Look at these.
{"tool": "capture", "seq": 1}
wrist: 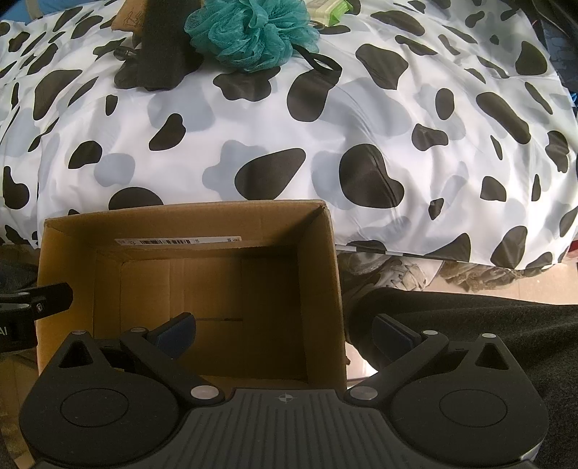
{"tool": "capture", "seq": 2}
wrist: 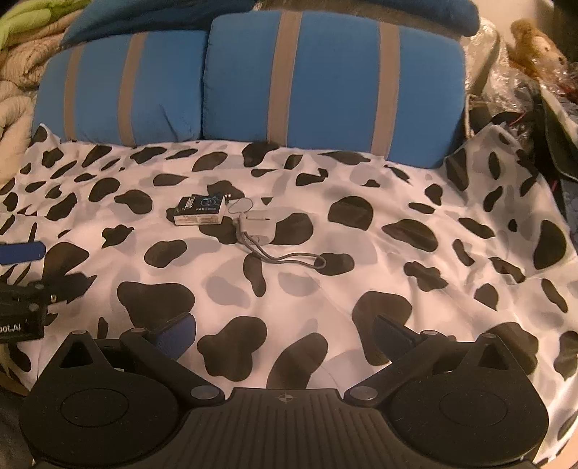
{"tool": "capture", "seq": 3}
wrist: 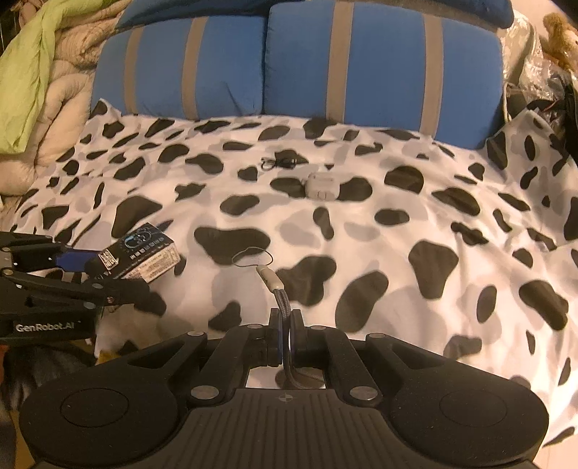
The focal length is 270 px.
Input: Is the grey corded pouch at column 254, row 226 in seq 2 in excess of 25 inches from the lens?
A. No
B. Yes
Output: A
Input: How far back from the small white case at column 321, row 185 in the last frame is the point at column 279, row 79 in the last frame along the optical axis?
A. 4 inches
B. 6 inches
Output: B
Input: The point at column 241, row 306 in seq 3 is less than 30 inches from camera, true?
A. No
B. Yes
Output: B
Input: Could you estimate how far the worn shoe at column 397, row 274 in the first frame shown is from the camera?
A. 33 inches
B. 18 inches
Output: B
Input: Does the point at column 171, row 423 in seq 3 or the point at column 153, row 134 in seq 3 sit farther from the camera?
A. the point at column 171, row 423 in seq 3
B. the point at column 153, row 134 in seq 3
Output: B
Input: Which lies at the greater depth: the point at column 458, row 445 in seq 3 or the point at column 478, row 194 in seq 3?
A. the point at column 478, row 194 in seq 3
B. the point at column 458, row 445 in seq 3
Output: A
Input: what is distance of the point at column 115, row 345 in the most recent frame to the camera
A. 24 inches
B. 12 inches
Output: B
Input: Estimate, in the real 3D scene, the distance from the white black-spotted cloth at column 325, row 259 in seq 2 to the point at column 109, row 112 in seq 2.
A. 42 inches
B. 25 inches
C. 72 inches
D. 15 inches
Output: B
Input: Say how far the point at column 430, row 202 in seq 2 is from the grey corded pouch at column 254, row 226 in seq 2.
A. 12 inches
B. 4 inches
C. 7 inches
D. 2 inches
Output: A
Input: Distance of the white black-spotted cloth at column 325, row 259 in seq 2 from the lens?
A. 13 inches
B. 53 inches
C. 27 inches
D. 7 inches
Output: A
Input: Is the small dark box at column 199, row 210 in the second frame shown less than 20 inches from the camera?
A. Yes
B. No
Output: A
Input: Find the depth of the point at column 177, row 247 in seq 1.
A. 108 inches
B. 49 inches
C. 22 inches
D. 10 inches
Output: D
